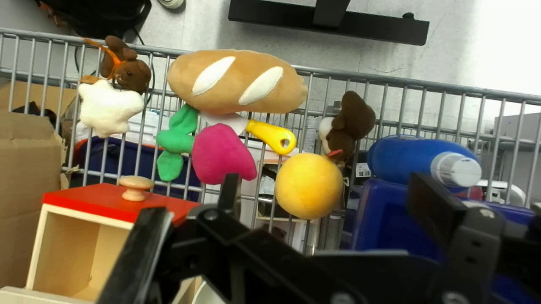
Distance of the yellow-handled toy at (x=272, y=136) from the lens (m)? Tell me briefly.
The yellow-handled toy at (x=272, y=136) sits 0.327 meters from the camera.
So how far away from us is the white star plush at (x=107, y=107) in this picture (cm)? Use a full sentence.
The range from the camera to the white star plush at (x=107, y=107) is 32.4 centimeters.
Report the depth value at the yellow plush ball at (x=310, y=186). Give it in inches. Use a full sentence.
The yellow plush ball at (x=310, y=186) sits 11.3 inches from the camera.
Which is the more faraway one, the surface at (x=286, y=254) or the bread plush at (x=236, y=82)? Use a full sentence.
Given the surface at (x=286, y=254) and the bread plush at (x=236, y=82), the farther one from the lens is the bread plush at (x=236, y=82).
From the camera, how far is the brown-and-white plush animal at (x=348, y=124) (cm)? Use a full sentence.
The camera sees the brown-and-white plush animal at (x=348, y=124) at a depth of 29.8 centimeters.
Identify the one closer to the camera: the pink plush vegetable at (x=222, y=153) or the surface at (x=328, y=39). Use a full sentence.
Looking at the pink plush vegetable at (x=222, y=153) and the surface at (x=328, y=39), what sits nearer the lens is the pink plush vegetable at (x=222, y=153).
